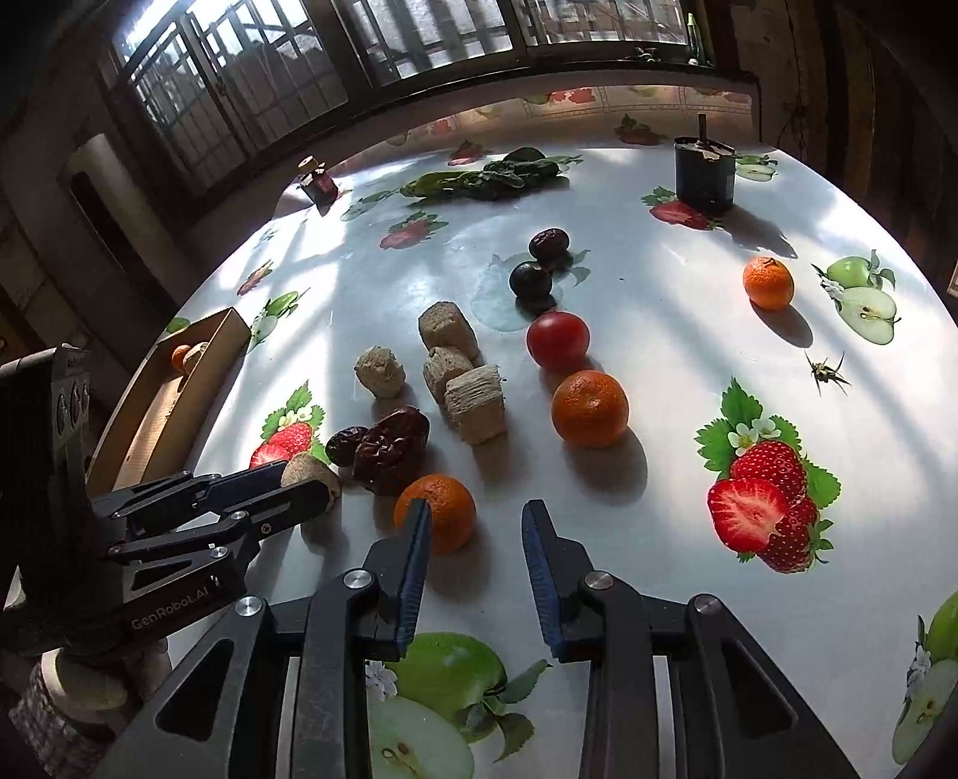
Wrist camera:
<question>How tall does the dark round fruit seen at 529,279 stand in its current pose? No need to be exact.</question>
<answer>19 mm</answer>
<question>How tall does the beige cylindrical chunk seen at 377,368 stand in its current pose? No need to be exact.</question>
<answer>26 mm</answer>
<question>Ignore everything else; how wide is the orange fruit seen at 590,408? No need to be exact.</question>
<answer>32 mm</answer>
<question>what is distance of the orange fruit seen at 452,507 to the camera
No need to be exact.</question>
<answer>130 mm</answer>
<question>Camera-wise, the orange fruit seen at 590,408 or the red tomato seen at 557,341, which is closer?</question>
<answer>the orange fruit</answer>
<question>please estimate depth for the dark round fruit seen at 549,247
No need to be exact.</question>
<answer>236 mm</answer>
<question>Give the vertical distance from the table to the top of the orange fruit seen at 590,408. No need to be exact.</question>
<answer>26 mm</answer>
